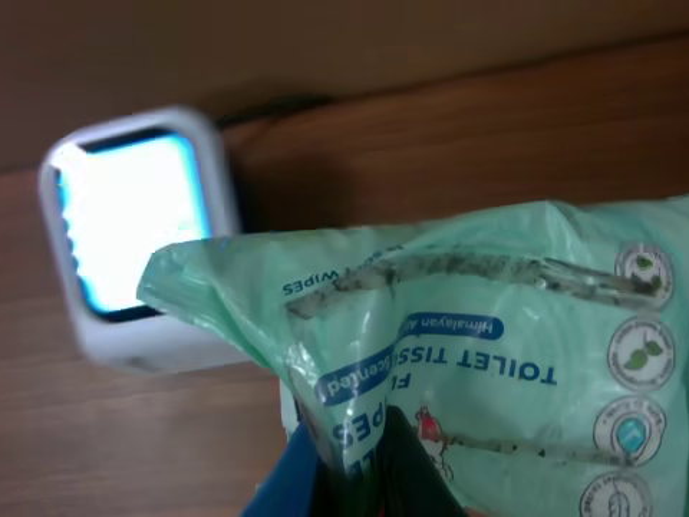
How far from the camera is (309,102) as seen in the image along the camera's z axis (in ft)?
0.984

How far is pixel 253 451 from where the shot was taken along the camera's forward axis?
25.6cm

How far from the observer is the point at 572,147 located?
0.866 feet

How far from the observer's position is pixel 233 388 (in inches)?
10.49

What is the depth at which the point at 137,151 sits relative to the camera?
21.0cm

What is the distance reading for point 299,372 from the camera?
7.4 cm

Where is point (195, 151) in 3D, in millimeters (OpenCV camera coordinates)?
(-65, -47, 207)

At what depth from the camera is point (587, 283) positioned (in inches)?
3.78

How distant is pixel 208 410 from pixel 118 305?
86mm

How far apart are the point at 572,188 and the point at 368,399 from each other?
0.233 metres

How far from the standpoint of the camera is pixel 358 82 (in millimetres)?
288

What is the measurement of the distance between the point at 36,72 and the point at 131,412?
0.199m

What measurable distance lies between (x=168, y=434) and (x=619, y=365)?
24.6 centimetres

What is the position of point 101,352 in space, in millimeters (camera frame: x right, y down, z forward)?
(-116, 45, 225)

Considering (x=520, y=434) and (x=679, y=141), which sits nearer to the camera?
(x=520, y=434)

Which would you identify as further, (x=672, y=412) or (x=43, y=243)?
(x=43, y=243)

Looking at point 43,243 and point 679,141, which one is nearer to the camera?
point 679,141
